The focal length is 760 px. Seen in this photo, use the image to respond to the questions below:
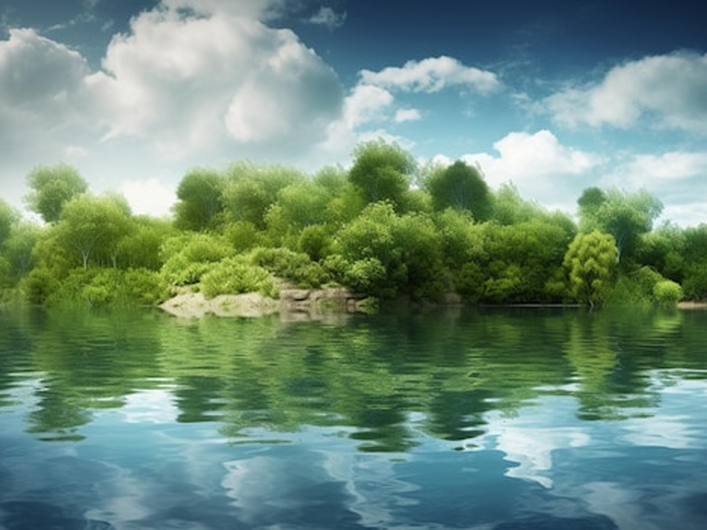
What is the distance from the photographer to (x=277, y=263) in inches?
2707

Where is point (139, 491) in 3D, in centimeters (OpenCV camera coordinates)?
(-211, 224, 757)

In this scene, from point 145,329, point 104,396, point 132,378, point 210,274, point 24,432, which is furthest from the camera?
point 210,274

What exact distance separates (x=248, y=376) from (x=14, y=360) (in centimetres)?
827

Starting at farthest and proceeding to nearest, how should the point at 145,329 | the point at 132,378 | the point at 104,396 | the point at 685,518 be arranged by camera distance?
1. the point at 145,329
2. the point at 132,378
3. the point at 104,396
4. the point at 685,518

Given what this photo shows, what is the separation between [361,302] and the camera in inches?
2680

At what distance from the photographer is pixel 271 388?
575 inches

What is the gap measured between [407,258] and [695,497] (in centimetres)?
6790

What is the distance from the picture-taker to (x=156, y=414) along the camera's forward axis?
11867 millimetres

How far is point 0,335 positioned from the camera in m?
31.9

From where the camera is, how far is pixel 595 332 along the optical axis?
1288 inches

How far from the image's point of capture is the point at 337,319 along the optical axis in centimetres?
4807

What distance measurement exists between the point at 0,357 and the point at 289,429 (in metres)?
14.8

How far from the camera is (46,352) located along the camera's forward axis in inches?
923

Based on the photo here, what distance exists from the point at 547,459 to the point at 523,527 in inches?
97.8

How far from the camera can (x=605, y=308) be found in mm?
75708

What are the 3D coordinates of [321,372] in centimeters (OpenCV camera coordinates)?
(-74, 246, 1740)

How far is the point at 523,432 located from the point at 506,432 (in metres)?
0.22

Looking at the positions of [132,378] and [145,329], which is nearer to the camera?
[132,378]

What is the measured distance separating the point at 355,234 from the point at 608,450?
204ft

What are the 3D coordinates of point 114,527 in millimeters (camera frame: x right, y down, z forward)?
(-2026, 2227, 6488)

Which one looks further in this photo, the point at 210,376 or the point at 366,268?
the point at 366,268

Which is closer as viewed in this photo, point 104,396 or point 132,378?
point 104,396
